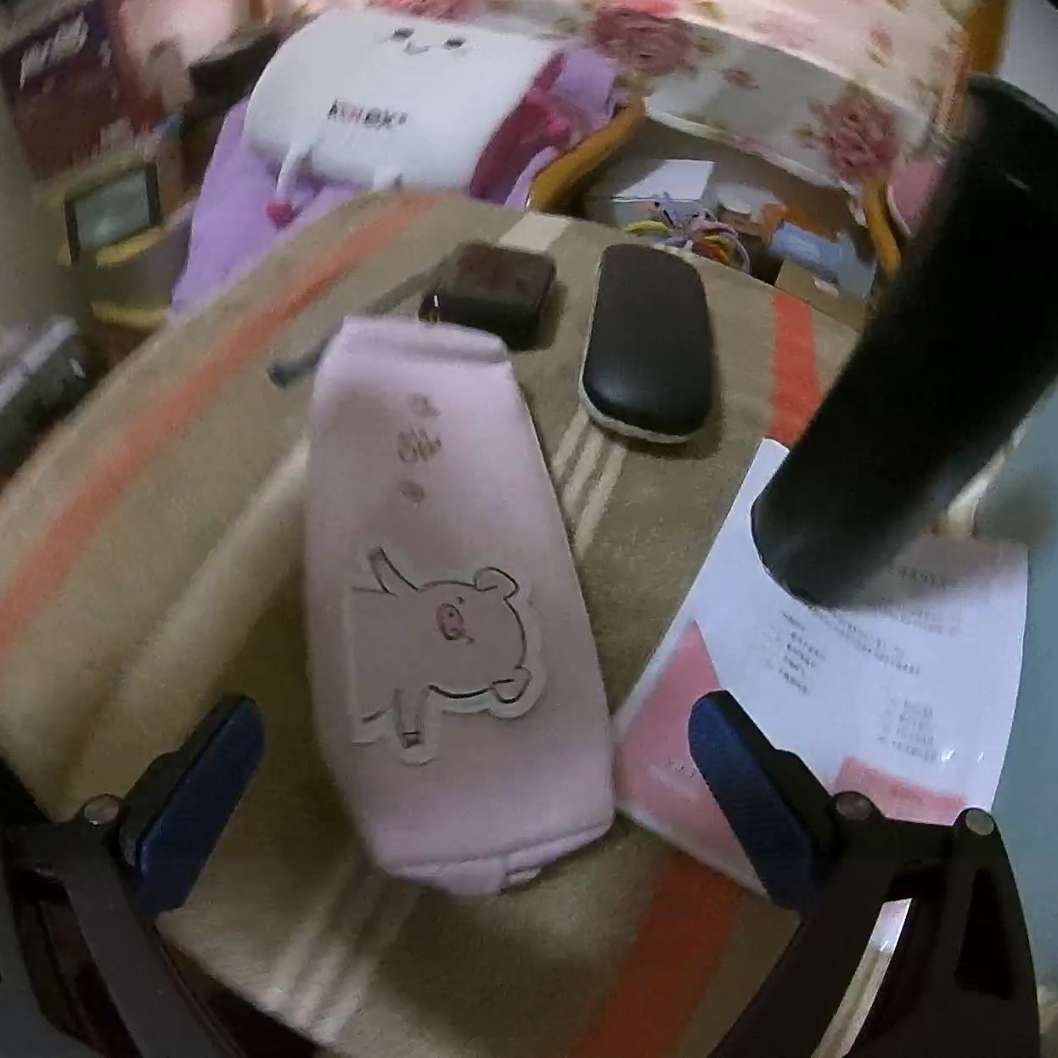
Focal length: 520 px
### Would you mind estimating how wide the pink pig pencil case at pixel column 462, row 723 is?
8.5 cm.

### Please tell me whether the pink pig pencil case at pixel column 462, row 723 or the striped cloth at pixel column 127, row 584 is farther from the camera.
The striped cloth.

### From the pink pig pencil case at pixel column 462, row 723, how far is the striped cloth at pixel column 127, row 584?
15.1 cm.

